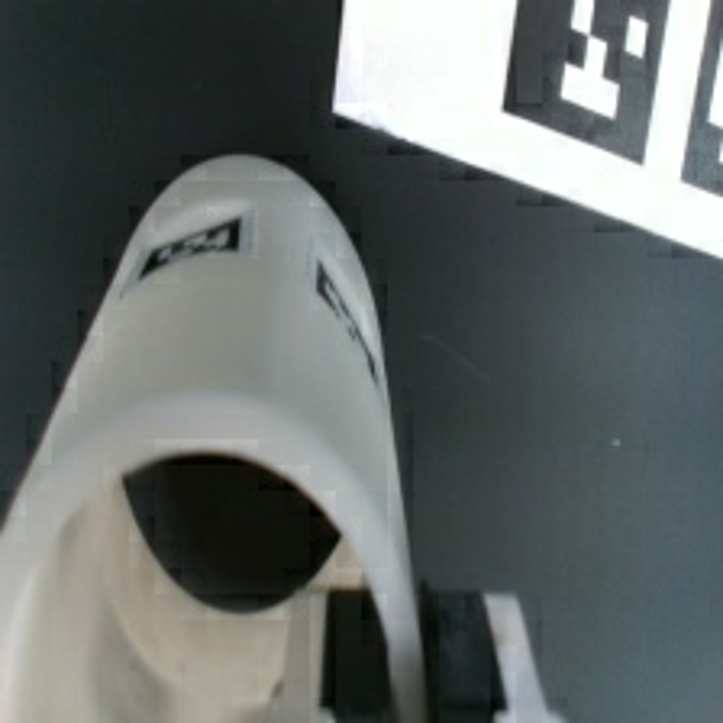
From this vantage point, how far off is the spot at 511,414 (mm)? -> 174
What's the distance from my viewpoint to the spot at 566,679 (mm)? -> 186
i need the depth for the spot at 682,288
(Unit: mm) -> 173
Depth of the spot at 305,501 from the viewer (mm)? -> 171
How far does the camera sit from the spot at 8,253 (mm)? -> 158
